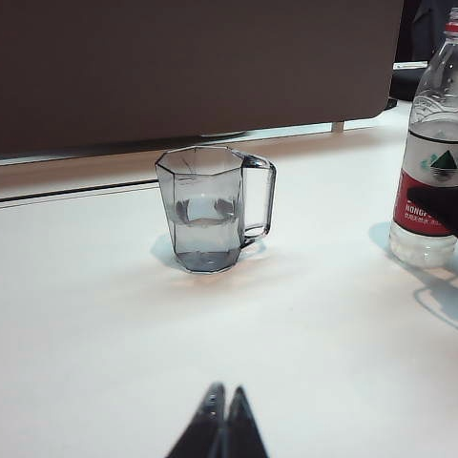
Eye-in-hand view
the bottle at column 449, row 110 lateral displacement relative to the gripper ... 156 millimetres right
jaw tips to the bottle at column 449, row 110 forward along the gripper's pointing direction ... 304 millimetres
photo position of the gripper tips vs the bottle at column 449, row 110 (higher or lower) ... lower
